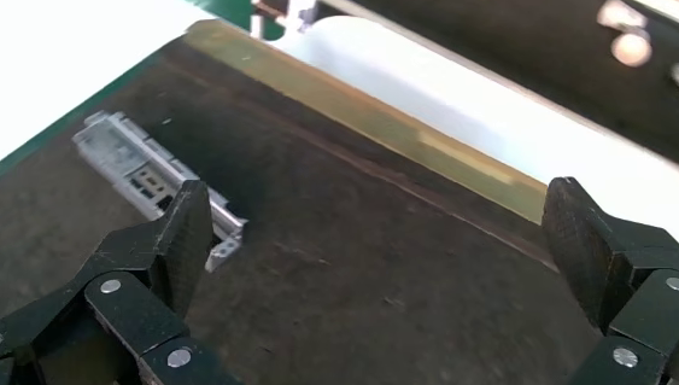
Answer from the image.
Seen from the camera, the container at pixel (352, 200) lies at a depth of 0.37 m.
Seen from the camera, pixel (624, 54) lies further off than pixel (183, 248) by about 1.10 m.
The camera is separated from pixel (464, 135) by 0.48 m.
Looking at pixel (514, 286) and pixel (140, 289), the camera sits closer to pixel (140, 289).
From where the picture was taken, pixel (29, 368) is about 0.09 m away.
Looking through the camera, pixel (656, 59) is about 1.25 m away.
The distance of the container at pixel (352, 200) from pixel (514, 286) is about 0.12 m.
